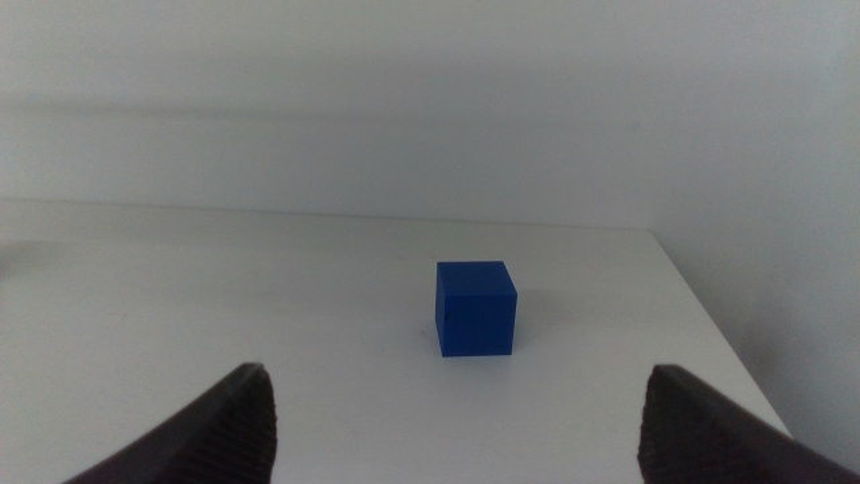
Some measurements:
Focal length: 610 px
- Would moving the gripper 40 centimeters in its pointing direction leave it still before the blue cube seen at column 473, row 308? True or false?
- false
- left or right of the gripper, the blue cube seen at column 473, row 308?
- right
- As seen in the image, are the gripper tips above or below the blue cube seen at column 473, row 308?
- below
